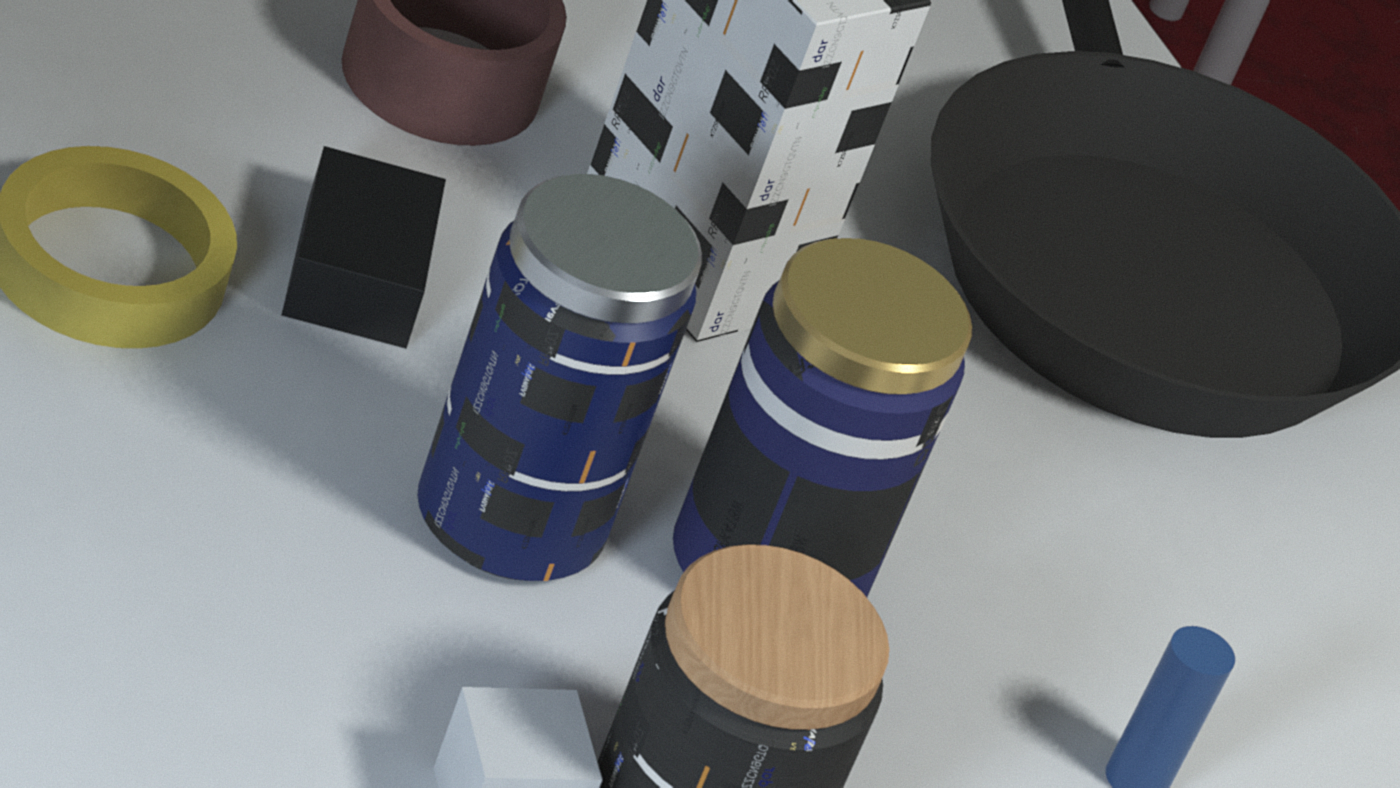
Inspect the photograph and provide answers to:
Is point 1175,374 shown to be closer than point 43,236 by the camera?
No

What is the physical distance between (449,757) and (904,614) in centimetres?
23.9

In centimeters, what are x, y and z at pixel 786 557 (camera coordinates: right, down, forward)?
(3.2, 6.0, 148.0)

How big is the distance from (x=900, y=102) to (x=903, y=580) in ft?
1.09

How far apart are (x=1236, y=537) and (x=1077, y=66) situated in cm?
27.5

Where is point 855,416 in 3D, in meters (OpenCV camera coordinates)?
(0.059, 0.009, 1.536)

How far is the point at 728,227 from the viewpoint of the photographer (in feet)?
5.59

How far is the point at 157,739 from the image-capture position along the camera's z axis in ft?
4.86

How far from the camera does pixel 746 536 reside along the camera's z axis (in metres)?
1.59

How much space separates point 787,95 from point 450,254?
0.18 metres

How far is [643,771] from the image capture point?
1466 millimetres

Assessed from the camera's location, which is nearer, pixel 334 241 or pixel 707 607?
pixel 707 607

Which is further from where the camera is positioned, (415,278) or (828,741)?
(415,278)

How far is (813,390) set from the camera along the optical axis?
1534mm

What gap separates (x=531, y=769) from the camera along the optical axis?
4.793 ft

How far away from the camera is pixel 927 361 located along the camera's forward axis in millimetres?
1533

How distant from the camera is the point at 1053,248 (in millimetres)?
1858
